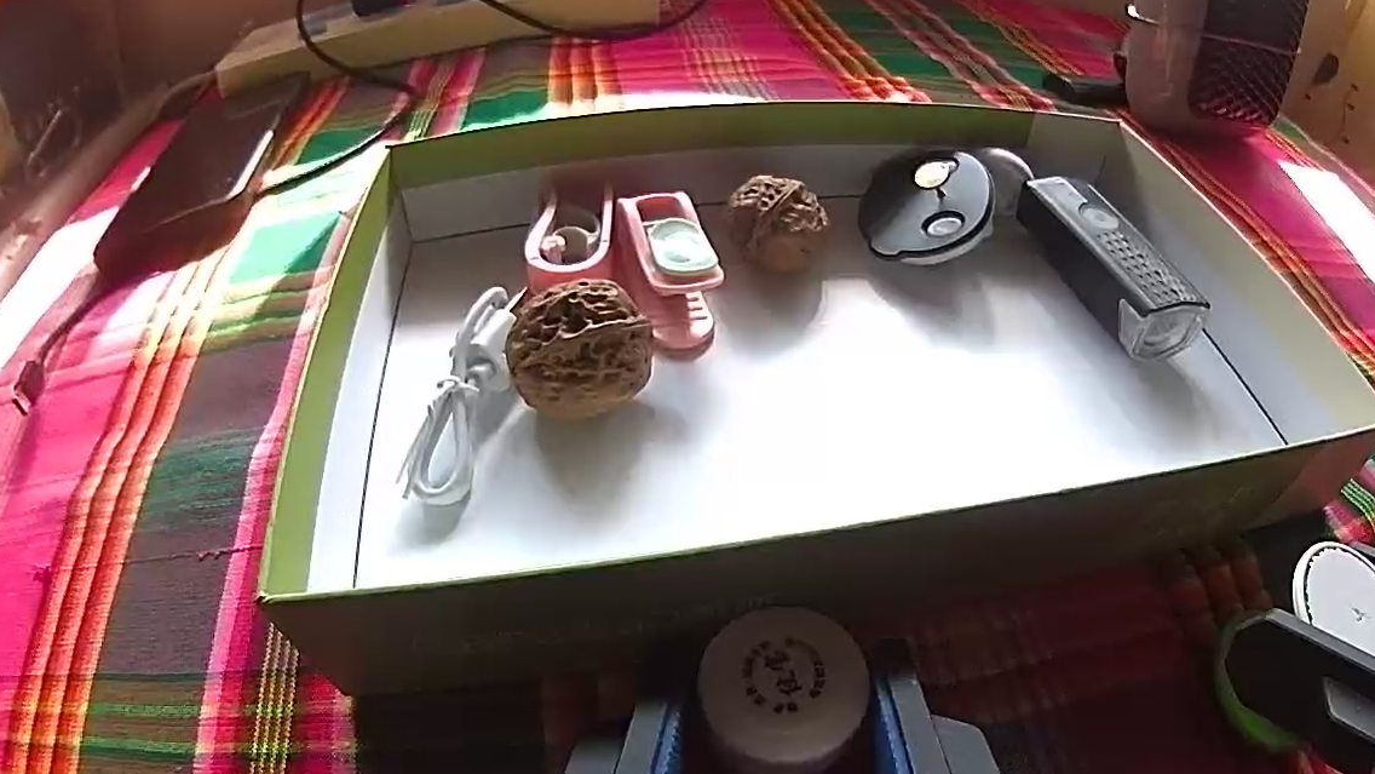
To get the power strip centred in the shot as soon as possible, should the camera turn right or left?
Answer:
left
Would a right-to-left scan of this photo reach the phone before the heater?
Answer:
no
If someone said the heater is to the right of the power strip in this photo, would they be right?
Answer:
yes
